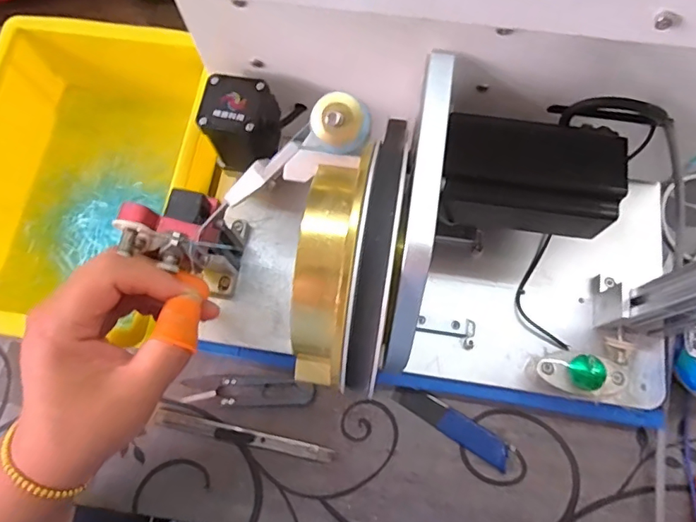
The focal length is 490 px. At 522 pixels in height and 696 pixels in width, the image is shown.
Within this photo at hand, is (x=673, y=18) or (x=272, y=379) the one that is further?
(x=272, y=379)

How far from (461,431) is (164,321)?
0.230 meters

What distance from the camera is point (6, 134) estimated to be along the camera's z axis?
401 mm

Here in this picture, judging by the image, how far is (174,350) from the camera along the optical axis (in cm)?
24.5

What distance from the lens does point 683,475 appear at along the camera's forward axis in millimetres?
348

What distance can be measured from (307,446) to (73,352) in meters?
0.187

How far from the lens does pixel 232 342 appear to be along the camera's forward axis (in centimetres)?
36.7

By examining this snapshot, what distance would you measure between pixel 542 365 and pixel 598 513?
12.0cm

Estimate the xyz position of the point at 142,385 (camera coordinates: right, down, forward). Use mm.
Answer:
(-103, 62, 245)

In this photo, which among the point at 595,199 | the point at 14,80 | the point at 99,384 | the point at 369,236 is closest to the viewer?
the point at 369,236

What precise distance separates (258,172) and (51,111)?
32.6cm

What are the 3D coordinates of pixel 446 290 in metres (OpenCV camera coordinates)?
(0.075, 0.023, 0.371)

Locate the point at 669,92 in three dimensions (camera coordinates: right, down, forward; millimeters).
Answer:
(200, -105, 304)

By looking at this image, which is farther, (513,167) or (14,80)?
(14,80)

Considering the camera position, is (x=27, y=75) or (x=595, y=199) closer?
(x=595, y=199)

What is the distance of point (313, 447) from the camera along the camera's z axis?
36.2 cm

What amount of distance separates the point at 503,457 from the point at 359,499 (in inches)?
4.26

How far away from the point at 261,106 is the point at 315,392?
8.27 inches

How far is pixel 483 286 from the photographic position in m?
0.374

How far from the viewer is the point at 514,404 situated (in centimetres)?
35.5

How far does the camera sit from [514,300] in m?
0.368

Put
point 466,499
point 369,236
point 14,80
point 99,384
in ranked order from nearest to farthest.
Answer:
1. point 369,236
2. point 99,384
3. point 466,499
4. point 14,80

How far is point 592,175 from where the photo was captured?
286mm
